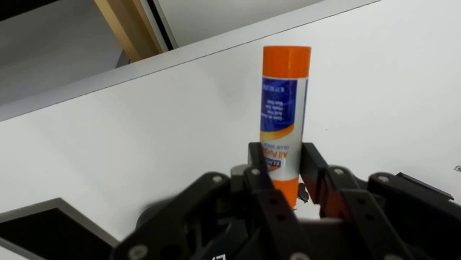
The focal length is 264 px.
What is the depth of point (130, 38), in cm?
32.2
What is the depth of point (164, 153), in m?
0.34
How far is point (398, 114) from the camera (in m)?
0.33
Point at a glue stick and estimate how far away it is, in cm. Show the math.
Pixel: (279, 104)
Endpoints: (260, 126), (303, 128)
Size in pixels = √((303 - 260)² + (128 - 126)²) = 43 px
True size ≈ 2.5 cm
Depth = focal length · true size / size in pixels = 264 · 2.5 / 43 = 15.3 cm
